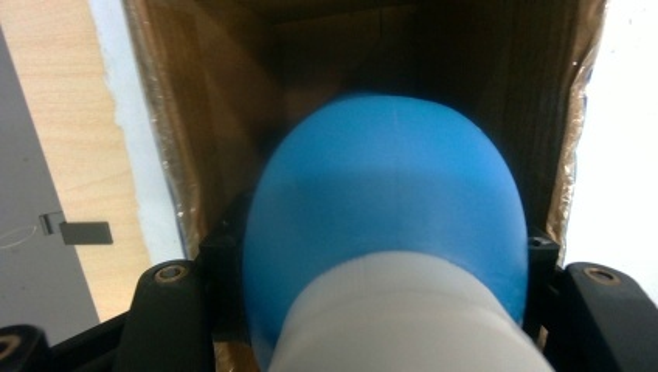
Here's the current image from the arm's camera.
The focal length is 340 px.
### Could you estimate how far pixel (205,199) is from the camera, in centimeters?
8.4 cm

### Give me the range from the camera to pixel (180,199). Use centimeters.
8.7 cm

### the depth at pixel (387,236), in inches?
2.4 in

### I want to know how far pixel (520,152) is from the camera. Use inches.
3.3 in

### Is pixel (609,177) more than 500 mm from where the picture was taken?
No

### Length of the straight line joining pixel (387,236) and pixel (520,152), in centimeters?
4.7 cm

